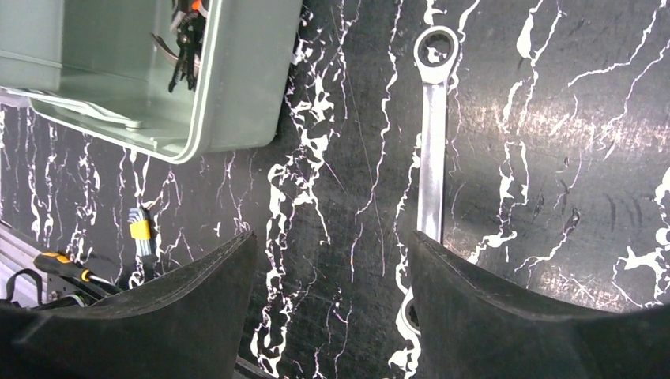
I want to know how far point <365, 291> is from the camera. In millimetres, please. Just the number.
297
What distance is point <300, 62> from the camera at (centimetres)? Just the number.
30.6
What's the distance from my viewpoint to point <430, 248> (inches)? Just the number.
4.6
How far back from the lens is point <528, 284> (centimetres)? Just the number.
24.0
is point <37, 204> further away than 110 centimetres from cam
no
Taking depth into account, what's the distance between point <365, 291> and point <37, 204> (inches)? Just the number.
22.0
